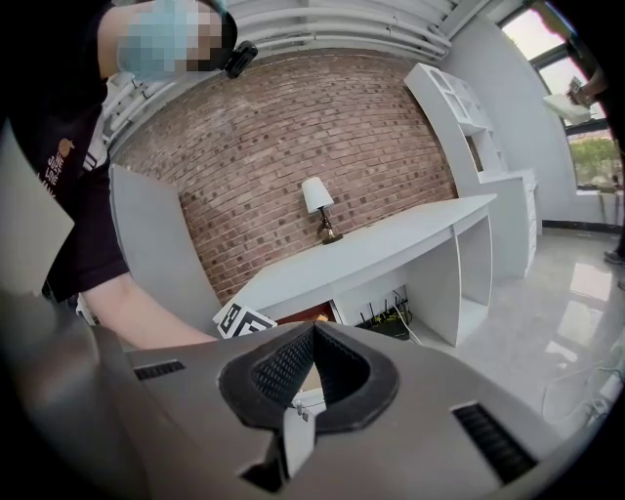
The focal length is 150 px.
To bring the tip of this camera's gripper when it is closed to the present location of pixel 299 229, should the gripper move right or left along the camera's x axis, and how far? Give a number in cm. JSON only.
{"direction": "left", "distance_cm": 8.4}

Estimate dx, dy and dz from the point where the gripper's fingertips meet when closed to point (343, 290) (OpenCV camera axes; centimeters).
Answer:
(9.8, 7.7, 32.3)

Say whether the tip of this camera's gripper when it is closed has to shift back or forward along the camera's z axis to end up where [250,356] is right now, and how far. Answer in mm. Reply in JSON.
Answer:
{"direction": "back", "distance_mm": 54}

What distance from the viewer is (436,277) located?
0.63 metres

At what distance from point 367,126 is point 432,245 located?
104.1 cm

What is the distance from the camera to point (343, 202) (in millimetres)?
962

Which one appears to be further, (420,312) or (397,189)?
(397,189)

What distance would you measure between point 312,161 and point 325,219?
1.377ft

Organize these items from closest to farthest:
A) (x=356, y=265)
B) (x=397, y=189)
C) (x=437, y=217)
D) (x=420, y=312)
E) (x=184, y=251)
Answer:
(x=356, y=265)
(x=437, y=217)
(x=184, y=251)
(x=420, y=312)
(x=397, y=189)

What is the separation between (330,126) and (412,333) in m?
1.57

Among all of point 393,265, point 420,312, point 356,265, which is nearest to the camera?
point 356,265

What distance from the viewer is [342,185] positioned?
0.95m

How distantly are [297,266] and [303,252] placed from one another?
0.29m

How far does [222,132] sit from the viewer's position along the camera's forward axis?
0.81 m

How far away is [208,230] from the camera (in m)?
0.90

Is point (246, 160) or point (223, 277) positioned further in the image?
point (223, 277)

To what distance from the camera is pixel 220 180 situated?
86.2 cm

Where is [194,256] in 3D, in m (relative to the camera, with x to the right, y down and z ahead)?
(-0.771, 0.056, 0.804)

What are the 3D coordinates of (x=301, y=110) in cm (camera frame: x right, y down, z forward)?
(-8.9, -101.6, 85.3)

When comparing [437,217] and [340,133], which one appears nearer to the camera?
[437,217]

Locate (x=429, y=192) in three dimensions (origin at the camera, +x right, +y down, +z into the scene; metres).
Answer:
(0.986, -0.467, 1.016)

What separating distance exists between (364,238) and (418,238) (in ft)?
0.92

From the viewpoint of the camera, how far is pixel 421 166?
0.98 m

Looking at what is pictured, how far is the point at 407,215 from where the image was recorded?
788mm

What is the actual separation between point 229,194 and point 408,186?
132.7cm

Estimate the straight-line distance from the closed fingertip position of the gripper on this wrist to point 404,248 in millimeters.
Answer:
365

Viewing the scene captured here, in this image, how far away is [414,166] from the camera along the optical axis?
97.8 centimetres
